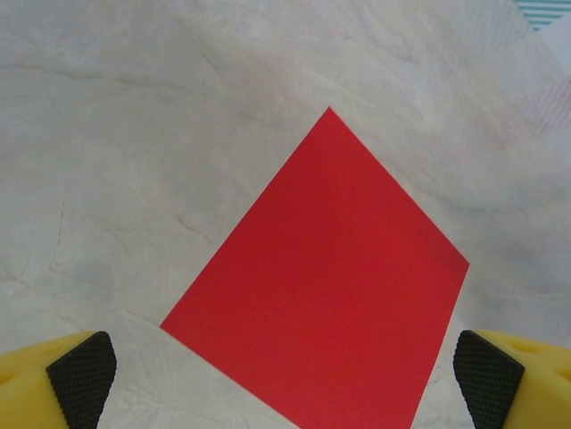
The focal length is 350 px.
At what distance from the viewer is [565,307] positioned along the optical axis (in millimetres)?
380

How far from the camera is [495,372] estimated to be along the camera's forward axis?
3.01 inches

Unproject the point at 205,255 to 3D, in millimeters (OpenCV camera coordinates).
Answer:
(-42, 22, 198)

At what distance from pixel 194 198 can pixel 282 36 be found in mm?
139

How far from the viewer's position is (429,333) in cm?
27.4

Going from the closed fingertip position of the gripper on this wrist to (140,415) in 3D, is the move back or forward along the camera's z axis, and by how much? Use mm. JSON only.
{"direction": "forward", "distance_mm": 77}

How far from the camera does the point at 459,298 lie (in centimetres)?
29.8

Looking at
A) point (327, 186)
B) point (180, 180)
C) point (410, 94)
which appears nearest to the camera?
point (180, 180)

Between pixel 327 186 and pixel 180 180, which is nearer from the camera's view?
pixel 180 180

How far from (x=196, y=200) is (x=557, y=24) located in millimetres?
531

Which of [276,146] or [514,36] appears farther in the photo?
[514,36]

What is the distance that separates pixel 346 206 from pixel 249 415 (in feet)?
0.486

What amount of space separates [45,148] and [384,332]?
0.781ft

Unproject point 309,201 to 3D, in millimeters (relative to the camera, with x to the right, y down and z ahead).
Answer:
(20, -10, 239)

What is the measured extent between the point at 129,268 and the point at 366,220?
6.50 inches

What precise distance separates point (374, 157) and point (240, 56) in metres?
0.125

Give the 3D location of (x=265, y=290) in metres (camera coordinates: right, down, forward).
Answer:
(-0.009, 0.045, 0.213)

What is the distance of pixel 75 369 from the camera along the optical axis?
77 mm

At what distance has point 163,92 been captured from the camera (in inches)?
7.99

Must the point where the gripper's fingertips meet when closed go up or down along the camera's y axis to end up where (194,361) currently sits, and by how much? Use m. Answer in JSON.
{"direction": "down", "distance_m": 0.042}

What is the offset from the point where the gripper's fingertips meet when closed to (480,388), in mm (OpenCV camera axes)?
(47, 6, -10)

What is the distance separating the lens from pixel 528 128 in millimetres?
409

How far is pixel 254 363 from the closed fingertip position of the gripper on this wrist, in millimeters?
121

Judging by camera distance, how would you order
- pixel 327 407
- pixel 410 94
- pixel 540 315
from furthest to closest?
1. pixel 540 315
2. pixel 410 94
3. pixel 327 407

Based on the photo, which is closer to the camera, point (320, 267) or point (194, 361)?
point (194, 361)

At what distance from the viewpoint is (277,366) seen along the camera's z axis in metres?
0.208

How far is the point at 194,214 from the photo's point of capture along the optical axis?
0.655ft
